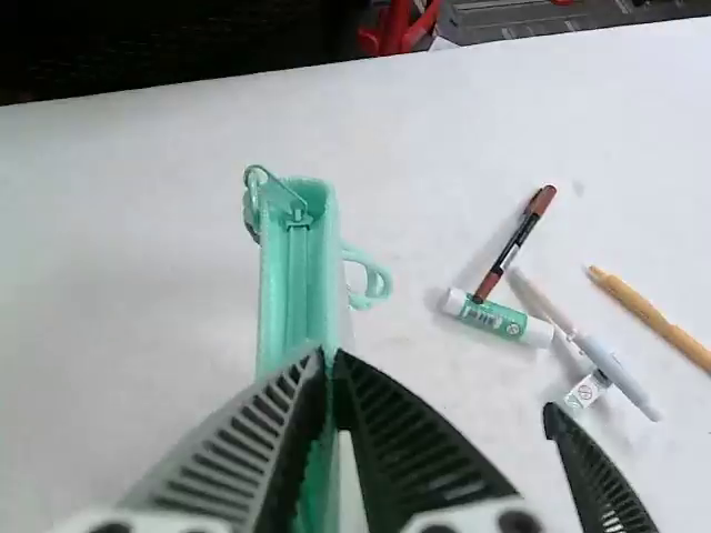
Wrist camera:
- the surface at (194, 328) to the surface at (567, 71) straight line: 45.9cm
- larger camera distance the surface at (567, 71) or the surface at (194, 328): the surface at (567, 71)
- the surface at (137, 163) depth value: 41.9cm
- estimated depth of the surface at (590, 203): 45.9cm
- the surface at (590, 203) to the surface at (176, 195) straight line: 36.3cm
- depth reading for the surface at (142, 325): 35.6cm
